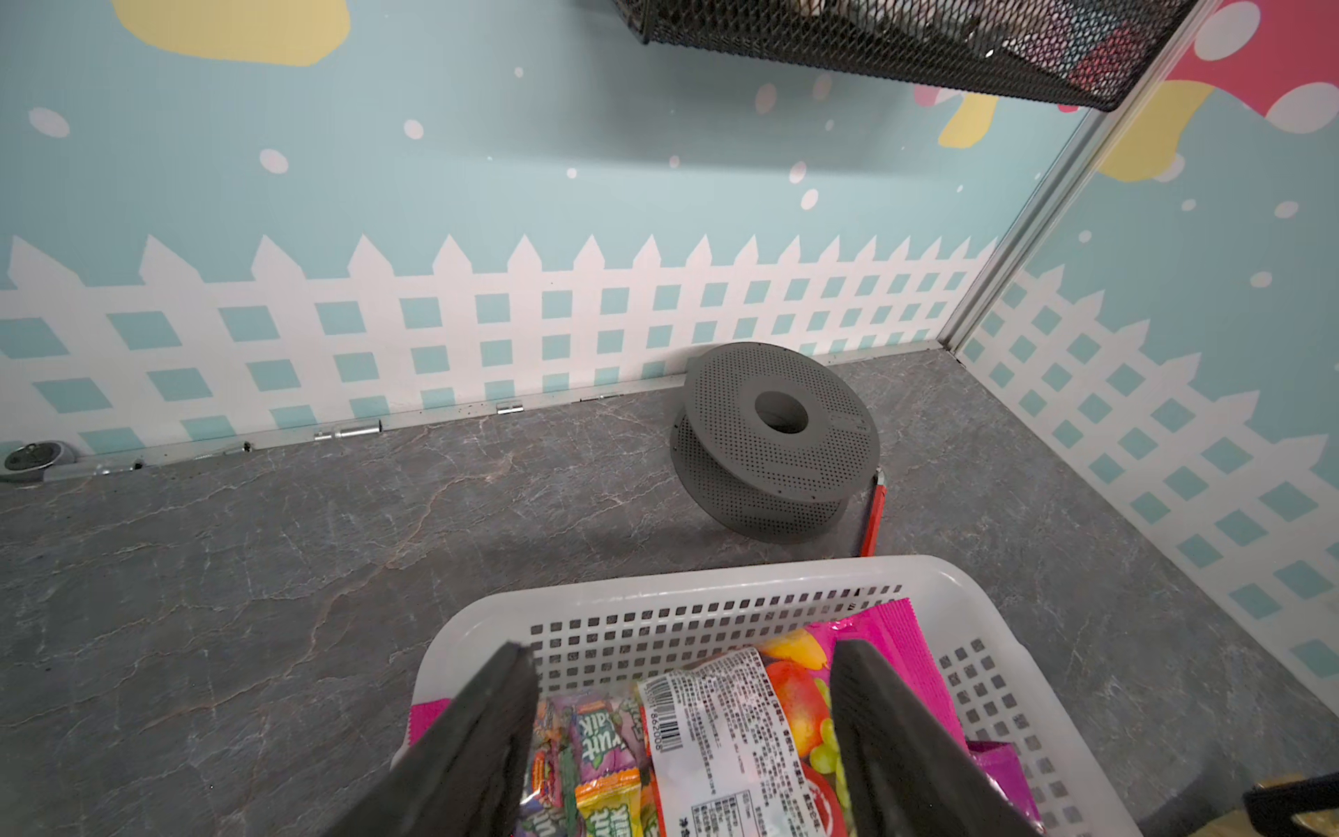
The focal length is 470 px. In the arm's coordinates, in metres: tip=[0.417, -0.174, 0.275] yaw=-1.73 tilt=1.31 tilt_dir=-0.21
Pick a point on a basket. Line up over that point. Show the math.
Basket: pixel (621, 629)
Spot straight below the gripper: (614, 813)
Offset right in the image ~ -0.001 m
Offset up in the image ~ 0.086 m
Image right, in the arm's axes = (cos(yaw), sin(yaw)) = (cos(-1.73), sin(-1.73)) = (-0.159, -0.987)
Image up, in the arm's axes = (-sin(yaw), cos(yaw)) = (0.987, -0.159)
Move = offset right * image right + offset up * image up = -0.001 * (-0.159, -0.987) + 0.086 * (0.987, -0.159) = (0.085, -0.013) m
New position = tip + move = (0.417, -0.174) + (0.085, -0.013) = (0.502, -0.187) m
Length of the move = sqrt(0.085**2 + (-0.013)**2) = 0.086 m
Lined up already (within 0.02 m)? 0.086 >= 0.02, so no
